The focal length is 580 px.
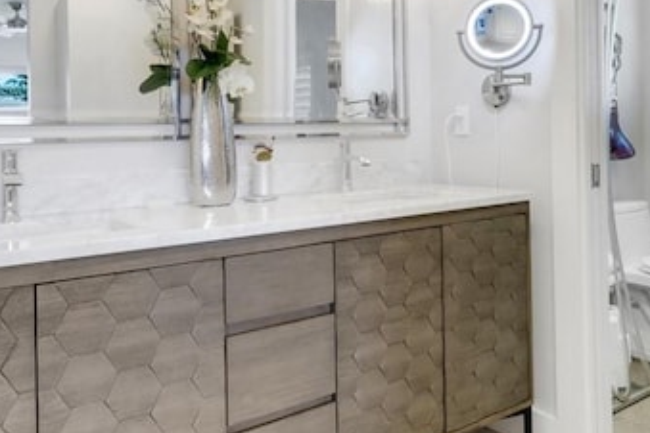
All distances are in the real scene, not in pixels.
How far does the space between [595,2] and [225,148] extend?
1296 millimetres

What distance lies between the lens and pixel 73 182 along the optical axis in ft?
5.54

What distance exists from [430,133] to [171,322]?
1499mm

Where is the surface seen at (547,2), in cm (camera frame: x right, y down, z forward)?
(76, -73, 192)

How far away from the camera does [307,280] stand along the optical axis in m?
1.48

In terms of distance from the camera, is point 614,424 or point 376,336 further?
point 614,424

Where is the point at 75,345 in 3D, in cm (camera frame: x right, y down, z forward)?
(-49, 25, 117)

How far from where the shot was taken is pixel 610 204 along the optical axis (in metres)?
2.22

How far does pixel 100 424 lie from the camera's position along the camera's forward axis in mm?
1217

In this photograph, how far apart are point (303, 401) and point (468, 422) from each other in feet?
2.13

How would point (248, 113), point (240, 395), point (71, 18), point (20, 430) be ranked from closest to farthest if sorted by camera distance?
point (20, 430) → point (240, 395) → point (71, 18) → point (248, 113)

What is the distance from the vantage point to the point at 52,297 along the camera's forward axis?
3.75 feet

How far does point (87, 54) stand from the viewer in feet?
5.67

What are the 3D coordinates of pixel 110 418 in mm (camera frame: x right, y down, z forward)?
(-435, 404, 1227)

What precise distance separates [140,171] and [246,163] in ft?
1.18

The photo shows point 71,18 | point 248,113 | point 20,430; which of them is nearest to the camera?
point 20,430

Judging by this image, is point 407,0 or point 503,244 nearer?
point 503,244

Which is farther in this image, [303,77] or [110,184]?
[303,77]

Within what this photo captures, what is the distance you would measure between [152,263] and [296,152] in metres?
0.97

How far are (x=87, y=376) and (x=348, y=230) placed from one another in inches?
27.3

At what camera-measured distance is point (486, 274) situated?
1.87m

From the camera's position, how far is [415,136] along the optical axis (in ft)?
7.87

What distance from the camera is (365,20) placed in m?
2.26
